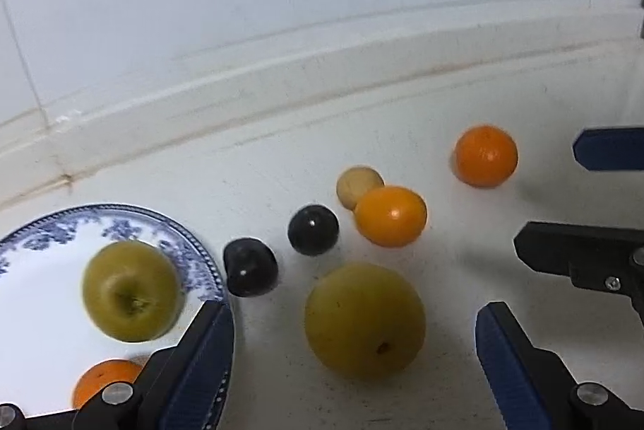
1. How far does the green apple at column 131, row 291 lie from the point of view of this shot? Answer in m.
0.172m
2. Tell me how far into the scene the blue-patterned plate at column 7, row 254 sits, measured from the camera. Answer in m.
0.222m
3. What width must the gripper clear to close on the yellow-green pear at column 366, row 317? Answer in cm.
4.9cm
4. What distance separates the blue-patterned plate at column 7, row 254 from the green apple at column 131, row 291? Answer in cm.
14.4cm
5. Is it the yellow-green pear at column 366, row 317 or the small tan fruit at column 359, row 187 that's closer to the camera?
the yellow-green pear
